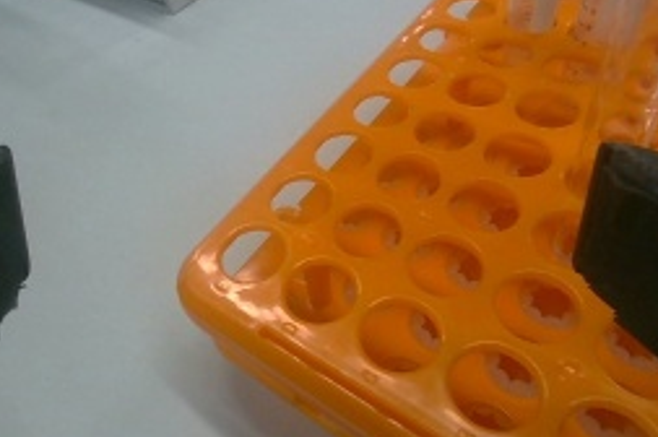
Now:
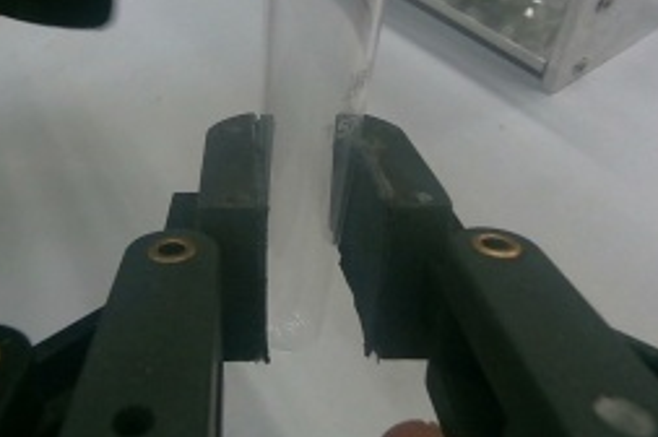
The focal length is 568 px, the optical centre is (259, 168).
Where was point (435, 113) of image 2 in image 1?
[99, 43]
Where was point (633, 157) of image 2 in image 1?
[211, 37]
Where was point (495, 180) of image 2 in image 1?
[125, 70]
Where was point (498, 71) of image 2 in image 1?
[146, 10]
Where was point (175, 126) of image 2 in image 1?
out of view
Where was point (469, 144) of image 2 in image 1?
[115, 55]
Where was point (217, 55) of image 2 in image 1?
out of view
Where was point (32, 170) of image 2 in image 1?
out of view
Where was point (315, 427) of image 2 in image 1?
out of view
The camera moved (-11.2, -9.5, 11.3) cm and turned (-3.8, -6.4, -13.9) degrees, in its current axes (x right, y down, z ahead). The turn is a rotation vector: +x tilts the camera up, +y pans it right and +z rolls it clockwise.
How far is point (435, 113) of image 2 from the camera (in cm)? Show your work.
Same point in image 1: (99, 43)
Lens distortion: small
Without the rotation = (99, 43) rotated by (3.8, 6.4, 13.9) degrees = (202, -21)
Parallax in x = 202 − 435 = -233 px
Pixels from centre = 202 − 259 = -57 px
Depth = (focal length × move right − pixels from centre × move ahead) / parallax = (568 × (-11.2) − (-57) × 11.3) / (-233) = (-6361.6 − (-644.1)) / (-233) = -5717.5 / (-233) = 24.5 cm
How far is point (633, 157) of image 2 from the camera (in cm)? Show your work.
Same point in image 1: (211, 37)
Lens distortion: small
Without the rotation = (211, 37) rotated by (3.8, 6.4, 13.9) degrees = (312, -3)
Parallax in x = 312 − 633 = -321 px
Pixels from centre = 312 − 259 = 53 px
Depth = (focal length × move right − pixels from centre × move ahead) / parallax = (568 × (-11.2) − 53 × 11.3) / (-321) = (-6361.6 − 598.9) / (-321) = -6960.5 / (-321) = 21.7 cm
